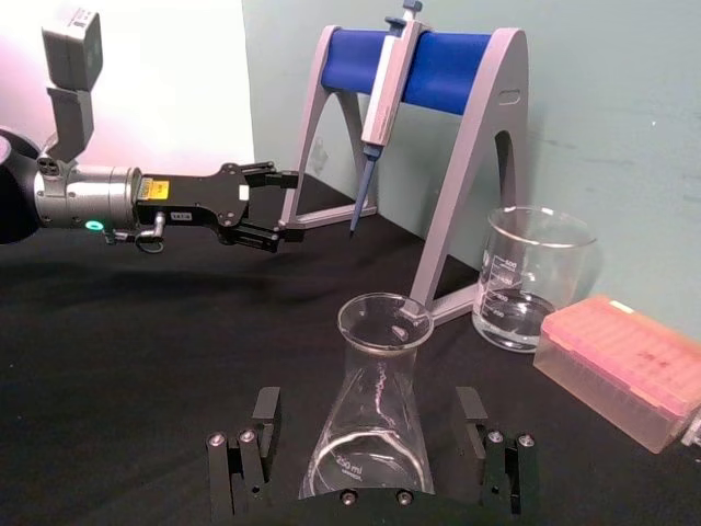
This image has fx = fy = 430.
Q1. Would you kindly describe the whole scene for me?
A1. A robot arm with a black gripper reaches in from the left over a black surface, while the jaws of another gripper are visible along the bottom edge. A pipette hangs on a stand with a blue crosspiece, with a conical flask in front of it and a beaker holding some clear liquid to its right. A clear box with a pink lid sits at the right, and a pale wall is behind everything.

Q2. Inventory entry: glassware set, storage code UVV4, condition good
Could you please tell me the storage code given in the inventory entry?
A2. The storage code is UVV4.

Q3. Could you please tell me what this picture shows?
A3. It shows a robot arm with a gripper at a black work surface, alongside a pipette on a stand, a conical glass flask, a glass beaker and a plastic box with a pink lid.

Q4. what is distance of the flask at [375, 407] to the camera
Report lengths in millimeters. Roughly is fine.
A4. The flask at [375, 407] sits 205 mm from the camera.

